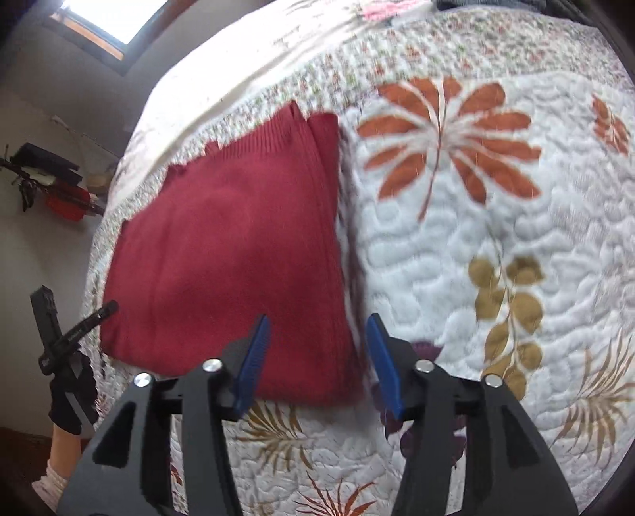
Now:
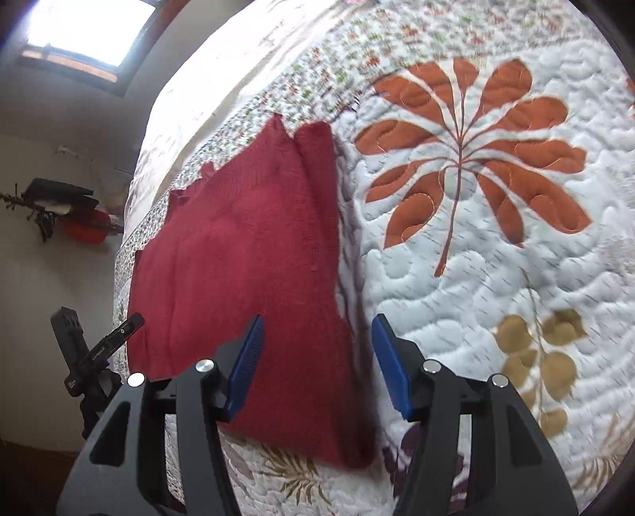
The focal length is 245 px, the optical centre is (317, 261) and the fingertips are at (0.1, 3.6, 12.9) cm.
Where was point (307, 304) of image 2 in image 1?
[306, 258]
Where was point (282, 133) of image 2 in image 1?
[298, 116]
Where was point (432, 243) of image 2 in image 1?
[415, 198]
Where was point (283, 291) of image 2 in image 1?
[283, 247]
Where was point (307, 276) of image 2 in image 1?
[309, 232]
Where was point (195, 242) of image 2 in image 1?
[193, 207]
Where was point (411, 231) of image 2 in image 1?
[399, 190]
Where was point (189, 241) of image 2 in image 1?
[187, 207]
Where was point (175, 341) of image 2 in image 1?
[160, 302]
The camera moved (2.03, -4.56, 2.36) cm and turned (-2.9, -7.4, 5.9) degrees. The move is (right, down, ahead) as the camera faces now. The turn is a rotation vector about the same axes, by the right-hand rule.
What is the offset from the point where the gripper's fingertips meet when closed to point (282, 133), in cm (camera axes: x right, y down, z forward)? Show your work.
Same point in image 1: (298, 116)
Lens distortion: too large to triangulate
Depth ≈ 17.1 cm
Right of the camera ≈ -2.8 cm
Down from the camera ≈ -9.9 cm
From the fingertips = (right, down, depth) − fingertips = (-2.8, -9.9, 17.1) − (0.1, 3.6, 12.9) = (-2.9, -13.5, 4.2) cm
Between the fingers? no
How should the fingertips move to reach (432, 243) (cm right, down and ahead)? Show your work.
Same point in image 1: (415, 198)
Lens distortion: too large to triangulate
Depth ≈ 11.1 cm
Right of the camera ≈ 5.7 cm
Down from the camera ≈ -0.9 cm
From the fingertips = (right, down, depth) − fingertips = (5.7, -0.9, 11.1) − (0.1, 3.6, 12.9) = (5.6, -4.5, -1.8) cm
Between the fingers? no
